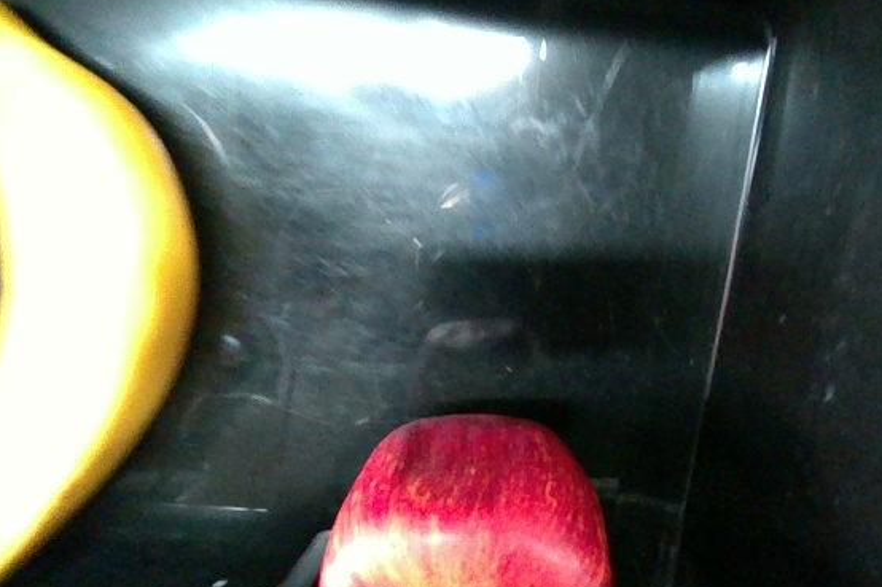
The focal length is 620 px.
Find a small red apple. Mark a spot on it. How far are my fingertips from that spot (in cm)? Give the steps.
Where the fingertips would meet: pixel (474, 556), depth ≈ 16.4 cm
Small red apple: pixel (470, 525), depth ≈ 11.9 cm
Forward = object depth - fingertip depth = 11.9 - 16.4 = -4.5 cm
Right of the fingertips ≈ 0.2 cm
Down from the fingertips ≈ -2.3 cm
Straight-line distance = √(forward² + right² + down²) = √((-4.5)² + 0.2² + (-2.3)²) = 5.1 cm
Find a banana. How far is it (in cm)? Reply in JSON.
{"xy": [78, 334], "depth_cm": 15.0}
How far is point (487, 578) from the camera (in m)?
0.115
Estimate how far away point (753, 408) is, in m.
0.165
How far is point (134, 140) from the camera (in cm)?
15.3
